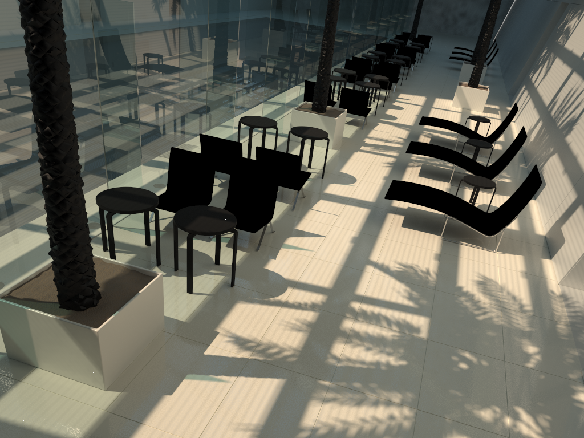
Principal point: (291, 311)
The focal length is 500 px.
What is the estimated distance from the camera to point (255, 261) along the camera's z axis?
6385 millimetres

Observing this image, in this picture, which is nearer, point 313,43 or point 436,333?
point 436,333

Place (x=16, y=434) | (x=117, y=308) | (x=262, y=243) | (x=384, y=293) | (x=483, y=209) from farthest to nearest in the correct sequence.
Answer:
(x=483, y=209)
(x=262, y=243)
(x=384, y=293)
(x=117, y=308)
(x=16, y=434)

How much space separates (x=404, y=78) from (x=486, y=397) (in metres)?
18.1

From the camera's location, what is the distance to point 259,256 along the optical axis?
256 inches

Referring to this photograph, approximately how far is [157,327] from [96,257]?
0.89 metres

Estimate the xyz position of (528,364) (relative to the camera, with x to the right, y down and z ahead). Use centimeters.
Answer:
(252, 57, 529)

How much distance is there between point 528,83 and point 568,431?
50.7 feet

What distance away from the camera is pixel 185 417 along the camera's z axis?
4.12 meters

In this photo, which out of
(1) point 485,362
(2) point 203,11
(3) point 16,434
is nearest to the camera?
(3) point 16,434

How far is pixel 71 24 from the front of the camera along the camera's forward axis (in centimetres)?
504

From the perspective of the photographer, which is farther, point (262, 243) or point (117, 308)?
point (262, 243)

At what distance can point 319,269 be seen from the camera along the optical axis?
6.41 m

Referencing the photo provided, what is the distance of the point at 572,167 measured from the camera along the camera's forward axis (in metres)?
8.53

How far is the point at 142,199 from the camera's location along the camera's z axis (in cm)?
568

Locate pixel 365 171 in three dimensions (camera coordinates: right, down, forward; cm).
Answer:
(144, -275, 980)

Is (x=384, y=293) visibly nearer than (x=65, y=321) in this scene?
No

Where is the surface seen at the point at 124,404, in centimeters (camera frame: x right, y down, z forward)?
(-140, 78, 415)

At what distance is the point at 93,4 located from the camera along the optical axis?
5.22 m

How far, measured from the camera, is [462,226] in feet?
26.7

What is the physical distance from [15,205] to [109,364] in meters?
2.11

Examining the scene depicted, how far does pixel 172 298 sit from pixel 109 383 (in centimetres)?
146

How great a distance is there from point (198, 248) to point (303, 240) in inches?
59.0
